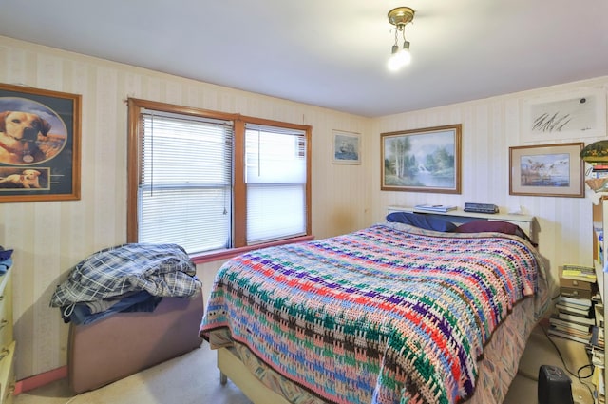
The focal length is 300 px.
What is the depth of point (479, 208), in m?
3.24
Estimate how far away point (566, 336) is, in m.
2.63
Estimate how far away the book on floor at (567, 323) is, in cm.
262.9
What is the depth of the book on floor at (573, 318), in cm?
257.8
